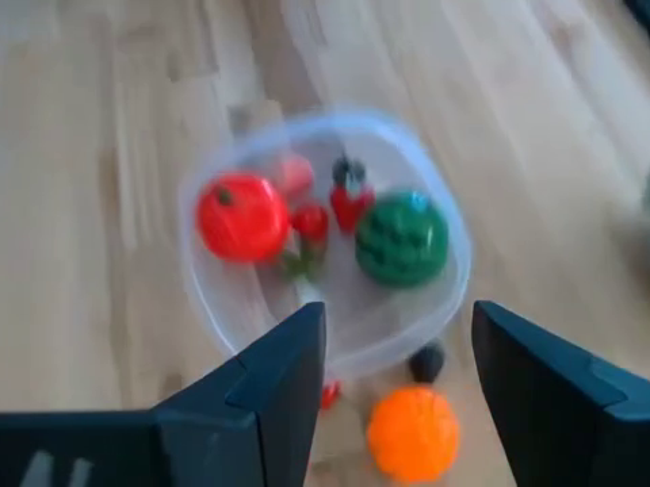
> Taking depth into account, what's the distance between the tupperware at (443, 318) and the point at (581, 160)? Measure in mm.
191 mm
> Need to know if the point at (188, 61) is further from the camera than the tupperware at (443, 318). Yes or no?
yes
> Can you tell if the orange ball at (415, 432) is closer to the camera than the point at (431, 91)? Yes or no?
yes
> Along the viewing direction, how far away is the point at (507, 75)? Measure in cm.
39.3 cm
